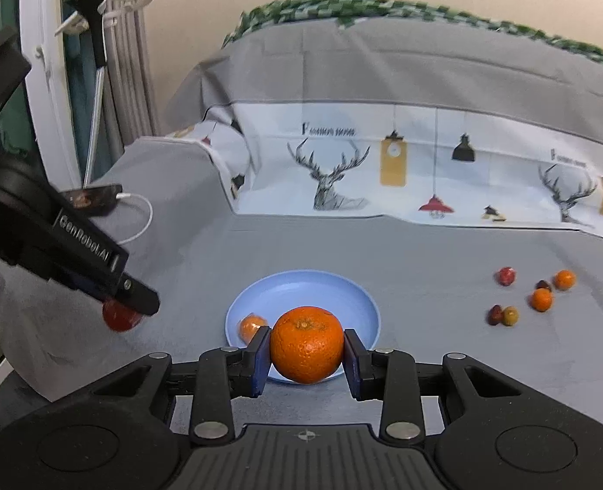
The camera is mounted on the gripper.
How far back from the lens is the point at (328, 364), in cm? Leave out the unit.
11.8
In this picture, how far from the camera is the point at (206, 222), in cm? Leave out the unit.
61.5
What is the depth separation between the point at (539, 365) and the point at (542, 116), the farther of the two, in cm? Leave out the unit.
25.0
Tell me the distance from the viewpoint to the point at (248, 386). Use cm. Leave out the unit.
9.3
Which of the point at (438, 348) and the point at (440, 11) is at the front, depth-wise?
point at (438, 348)
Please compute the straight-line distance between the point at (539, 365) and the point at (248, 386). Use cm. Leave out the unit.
41.9
